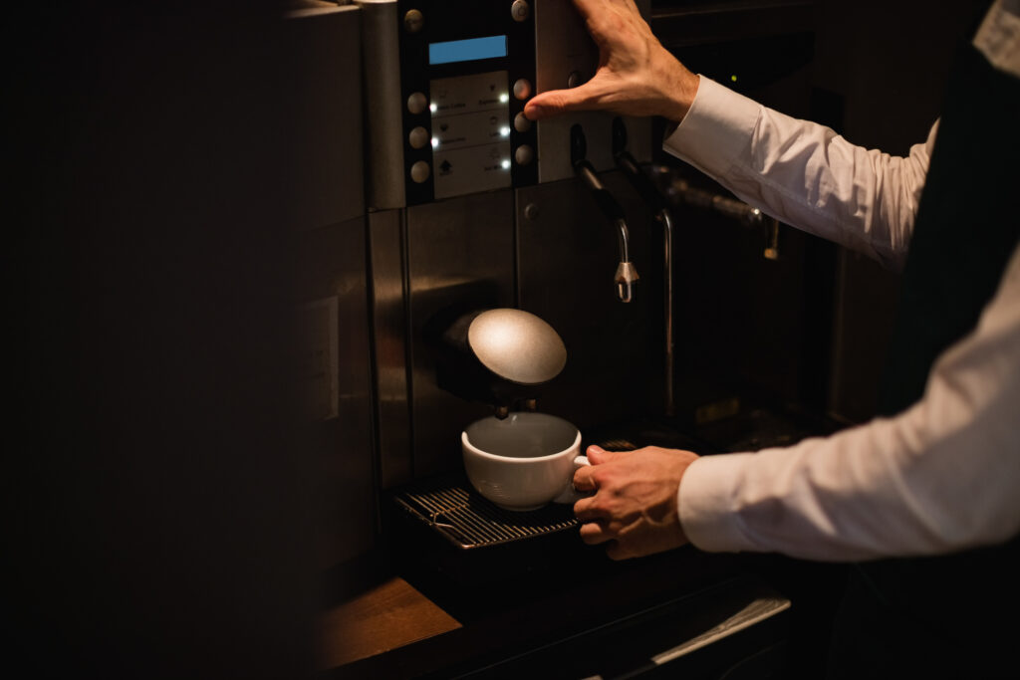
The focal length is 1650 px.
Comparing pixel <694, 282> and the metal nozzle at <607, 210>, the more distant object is pixel <694, 282>.
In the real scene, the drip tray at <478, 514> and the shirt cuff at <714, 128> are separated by 0.38 m, point to point.
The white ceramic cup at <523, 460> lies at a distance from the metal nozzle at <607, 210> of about 0.23 m.
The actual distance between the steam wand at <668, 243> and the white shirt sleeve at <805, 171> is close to 0.13 m.
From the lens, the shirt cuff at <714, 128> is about 1.40 m away.
